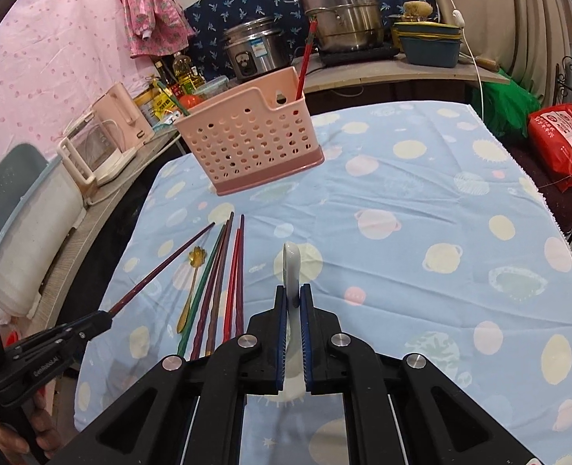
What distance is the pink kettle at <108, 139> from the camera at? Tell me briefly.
Depth: 56.2 cm.
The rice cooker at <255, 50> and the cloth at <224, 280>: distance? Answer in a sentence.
That's roughly 88.4 cm.
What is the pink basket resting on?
The pink basket is on the table with the polka-dot cover.
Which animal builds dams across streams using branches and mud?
The beaver
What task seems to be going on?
Chopsticks and other utensils seem to be getting sorted into a basket.
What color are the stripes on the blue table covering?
The blue table covering has dots rather than stripes.
